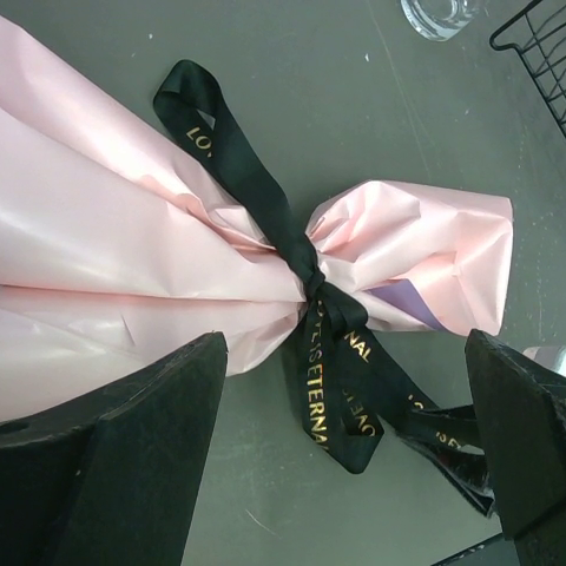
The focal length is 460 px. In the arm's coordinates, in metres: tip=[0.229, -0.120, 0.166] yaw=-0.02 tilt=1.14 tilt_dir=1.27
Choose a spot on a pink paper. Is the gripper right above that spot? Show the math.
Pink paper: pixel (113, 254)
Going straight down, the gripper lands at: (212, 356)
Error right in the picture ≈ -0.065 m
Error up in the picture ≈ 0.040 m
Picture right, in the arm's axes = (cos(yaw), sin(yaw)) = (cos(-0.02), sin(-0.02)) = (1.000, -0.020)
Picture up, in the arm's axes = (-sin(yaw), cos(yaw)) = (0.020, 1.000)
Move = error right × picture right + error up × picture up = -0.065 × (1.000, -0.020) + 0.040 × (0.020, 1.000) = (-0.064, 0.041) m
Target = tip + move = (0.229, -0.120) + (-0.064, 0.041) = (0.165, -0.079) m
Distance to move = √((-0.064)² + 0.041²) = 0.076 m
Lined up (within 0.02 m)? 0.076 ≥ 0.02, so no
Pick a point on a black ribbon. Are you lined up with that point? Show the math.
Black ribbon: pixel (349, 380)
Going straight down, the gripper lands at: (212, 356)
Error right in the picture ≈ 0.097 m
Error up in the picture ≈ -0.015 m
Picture right, in the arm's axes = (cos(yaw), sin(yaw)) = (cos(-0.02), sin(-0.02)) = (1.000, -0.020)
Picture up, in the arm's axes = (-sin(yaw), cos(yaw)) = (0.020, 1.000)
Move = error right × picture right + error up × picture up = 0.097 × (1.000, -0.020) + (-0.015) × (0.020, 1.000) = (0.097, -0.017) m
Target = tip + move = (0.229, -0.120) + (0.097, -0.017) = (0.326, -0.137) m
Distance to move = √(0.097² + (-0.017)²) = 0.098 m
Lined up (within 0.02 m)? 0.098 ≥ 0.02, so no
